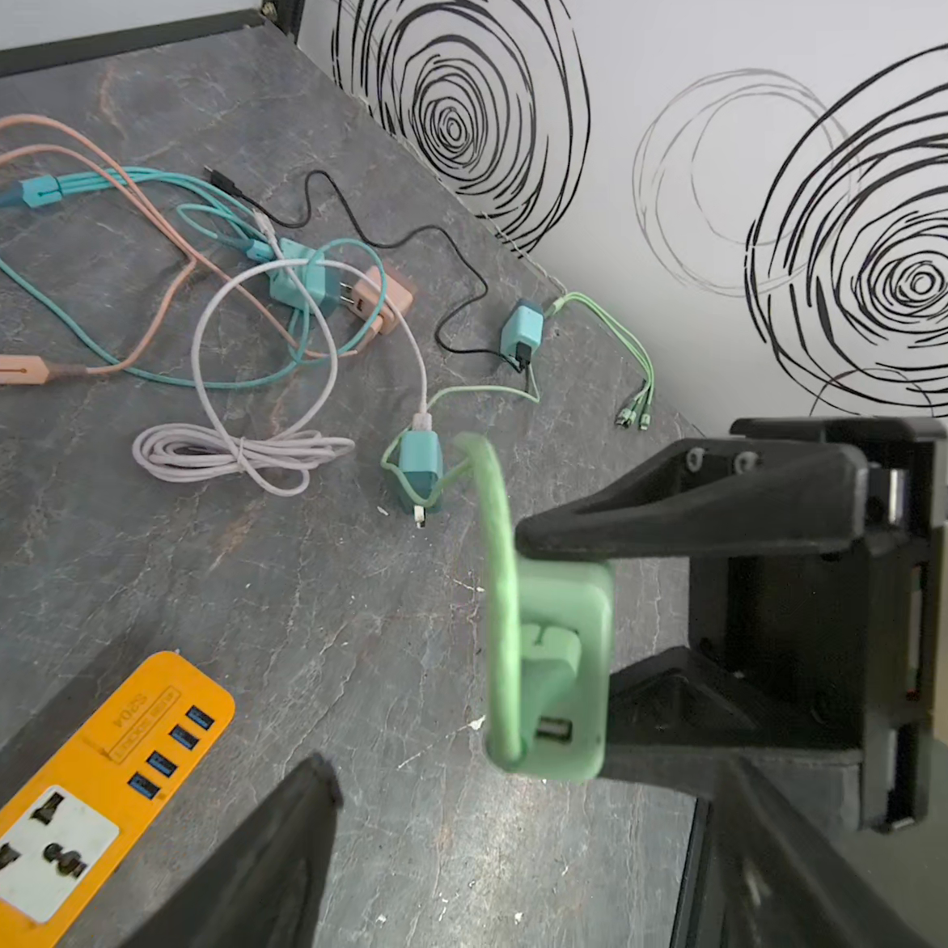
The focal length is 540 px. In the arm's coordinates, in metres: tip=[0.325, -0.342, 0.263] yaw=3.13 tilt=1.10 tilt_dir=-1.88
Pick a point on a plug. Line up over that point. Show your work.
Plug: pixel (550, 674)
Going straight down, the gripper lands at: (268, 820)
Offset right in the image ~ 0.008 m
Offset up in the image ~ 0.018 m
Image right, in the arm's axes = (cos(yaw), sin(yaw)) = (cos(3.13), sin(3.13)) = (-1.000, 0.012)
Image up, in the arm's axes = (-sin(yaw), cos(yaw)) = (-0.012, -1.000)
Move = offset right * image right + offset up * image up = 0.008 * (-1.000, 0.012) + 0.018 * (-0.012, -1.000) = (-0.008, -0.018) m
Goal = tip + move = (0.325, -0.342) + (-0.008, -0.018) = (0.317, -0.360) m
Length of the move = sqrt((-0.008)**2 + (-0.018)**2) = 0.01970 m
Lined up before the move (within 0.02 m)? 0.01970 < 0.02, so yes
